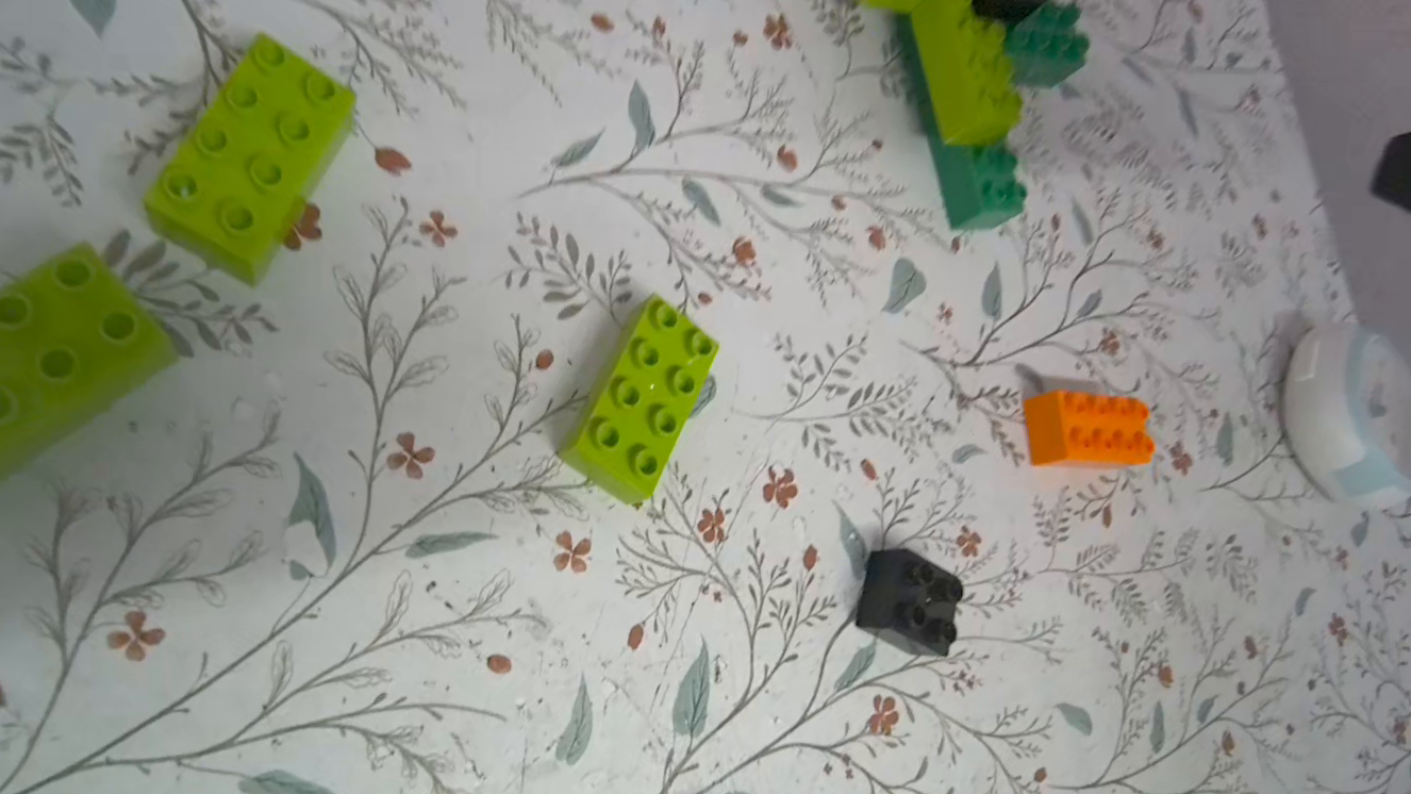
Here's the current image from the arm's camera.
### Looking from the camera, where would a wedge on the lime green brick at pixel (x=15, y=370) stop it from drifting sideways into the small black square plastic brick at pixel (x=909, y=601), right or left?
right

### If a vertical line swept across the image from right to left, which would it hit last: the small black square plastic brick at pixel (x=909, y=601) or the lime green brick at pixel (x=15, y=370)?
the lime green brick

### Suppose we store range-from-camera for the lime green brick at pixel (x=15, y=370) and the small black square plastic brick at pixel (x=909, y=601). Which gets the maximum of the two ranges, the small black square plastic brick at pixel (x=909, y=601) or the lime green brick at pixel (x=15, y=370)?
the small black square plastic brick

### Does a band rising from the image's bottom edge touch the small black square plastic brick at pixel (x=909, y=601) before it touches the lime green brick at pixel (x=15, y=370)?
yes

